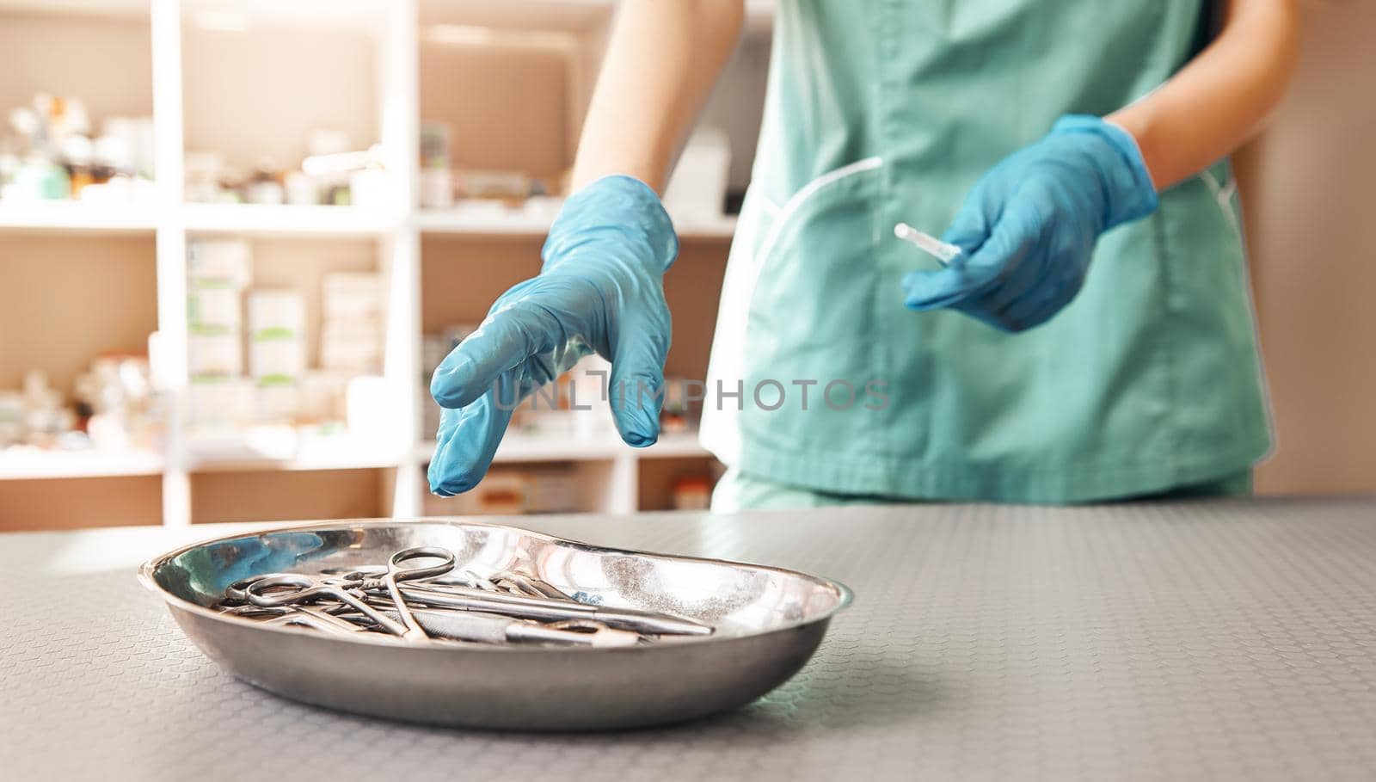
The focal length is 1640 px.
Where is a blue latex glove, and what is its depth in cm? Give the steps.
Location: (564, 328)
Edges: (433, 490), (664, 210)
Size in pixels = √((664 - 433)² + (490 - 210)²) = 363 px
Real size ≈ 17.2 cm
Depth = focal length · real size / size in pixels = 1640 · 17.2 / 363 = 77.7 cm
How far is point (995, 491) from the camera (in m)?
1.030
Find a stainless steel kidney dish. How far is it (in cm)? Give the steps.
Location: (497, 669)
Edges: (139, 575), (816, 642)
Size in pixels = √((816 - 139)² + (642 - 575)²) = 680 px
Real size ≈ 23.0 cm
Depth = focal length · real size / size in pixels = 1640 · 23.0 / 680 = 55.5 cm
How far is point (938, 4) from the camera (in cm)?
103.1
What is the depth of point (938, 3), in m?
1.031
